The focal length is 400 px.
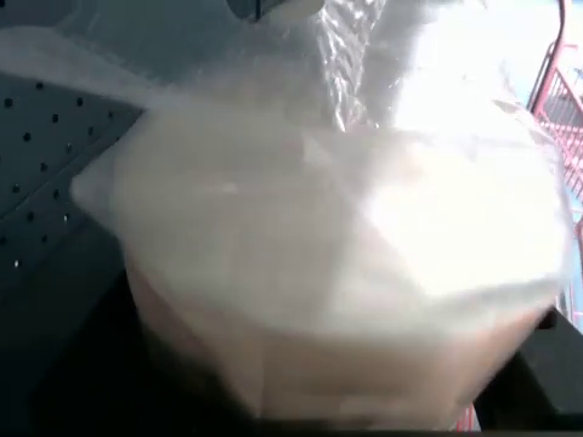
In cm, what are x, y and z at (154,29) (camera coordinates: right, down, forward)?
(-12.2, -16.8, 35.1)

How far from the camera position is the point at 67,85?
0.281 metres

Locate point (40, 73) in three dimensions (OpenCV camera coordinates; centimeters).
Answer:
(-16.8, -9.7, 26.1)

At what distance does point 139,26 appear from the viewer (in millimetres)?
334

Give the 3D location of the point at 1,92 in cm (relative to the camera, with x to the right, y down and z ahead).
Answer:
(-17.8, -7.7, 23.7)

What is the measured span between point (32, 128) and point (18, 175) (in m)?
0.033

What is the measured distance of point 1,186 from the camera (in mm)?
247

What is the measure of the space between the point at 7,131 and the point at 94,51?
96mm

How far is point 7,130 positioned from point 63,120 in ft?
0.140

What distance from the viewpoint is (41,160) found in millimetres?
271

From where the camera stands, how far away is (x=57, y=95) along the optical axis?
27.4 cm

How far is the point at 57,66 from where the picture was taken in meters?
0.272

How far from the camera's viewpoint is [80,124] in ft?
0.973

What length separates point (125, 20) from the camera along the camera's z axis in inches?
12.64

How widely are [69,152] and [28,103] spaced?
0.150 ft

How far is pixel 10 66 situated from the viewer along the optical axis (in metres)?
0.241
